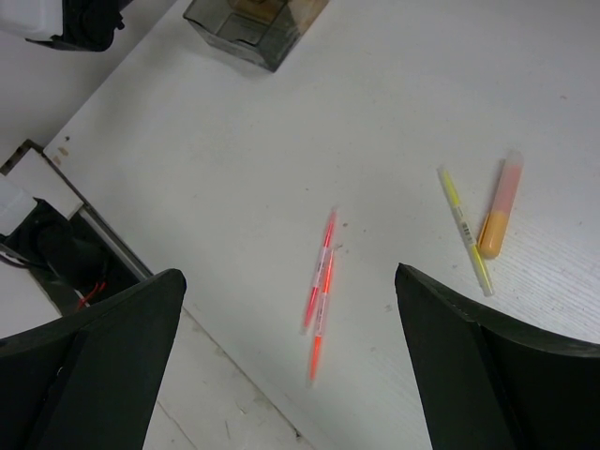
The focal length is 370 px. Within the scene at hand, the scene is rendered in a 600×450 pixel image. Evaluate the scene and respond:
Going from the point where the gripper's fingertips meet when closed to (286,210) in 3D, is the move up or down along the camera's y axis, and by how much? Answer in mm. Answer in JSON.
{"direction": "up", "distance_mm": 41}

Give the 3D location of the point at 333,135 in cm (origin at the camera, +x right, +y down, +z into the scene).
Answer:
(4.2, -12.1, 48.7)

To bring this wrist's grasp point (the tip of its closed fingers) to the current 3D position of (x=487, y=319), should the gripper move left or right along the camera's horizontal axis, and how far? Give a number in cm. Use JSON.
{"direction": "right", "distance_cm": 5.0}

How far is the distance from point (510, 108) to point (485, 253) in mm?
183

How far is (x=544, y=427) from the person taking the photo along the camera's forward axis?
61 millimetres

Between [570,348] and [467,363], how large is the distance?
2.3 cm

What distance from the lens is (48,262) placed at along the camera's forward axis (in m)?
0.425

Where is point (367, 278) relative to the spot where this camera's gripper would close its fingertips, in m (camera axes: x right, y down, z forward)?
(0.078, 0.038, 0.265)

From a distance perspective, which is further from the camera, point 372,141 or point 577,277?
point 372,141

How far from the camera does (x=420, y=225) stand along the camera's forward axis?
416 millimetres

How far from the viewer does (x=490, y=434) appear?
0.076 metres

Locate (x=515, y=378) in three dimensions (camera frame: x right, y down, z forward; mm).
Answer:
(38, 27, 66)

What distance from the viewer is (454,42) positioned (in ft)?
1.575

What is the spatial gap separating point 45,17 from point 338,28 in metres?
0.367

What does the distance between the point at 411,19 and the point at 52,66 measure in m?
0.584

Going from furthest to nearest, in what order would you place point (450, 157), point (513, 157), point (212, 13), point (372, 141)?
point (212, 13) > point (372, 141) > point (450, 157) > point (513, 157)

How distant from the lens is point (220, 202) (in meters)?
0.504

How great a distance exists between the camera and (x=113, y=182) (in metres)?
0.574

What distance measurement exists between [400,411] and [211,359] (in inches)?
8.58

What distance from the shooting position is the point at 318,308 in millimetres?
418

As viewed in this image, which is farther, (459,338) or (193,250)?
(193,250)

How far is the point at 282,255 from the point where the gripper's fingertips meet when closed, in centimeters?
30.5

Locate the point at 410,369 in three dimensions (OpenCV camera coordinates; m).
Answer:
(0.110, 0.144, 0.373)

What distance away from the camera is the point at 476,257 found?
1.261 feet

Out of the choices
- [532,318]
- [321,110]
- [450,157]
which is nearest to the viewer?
[532,318]
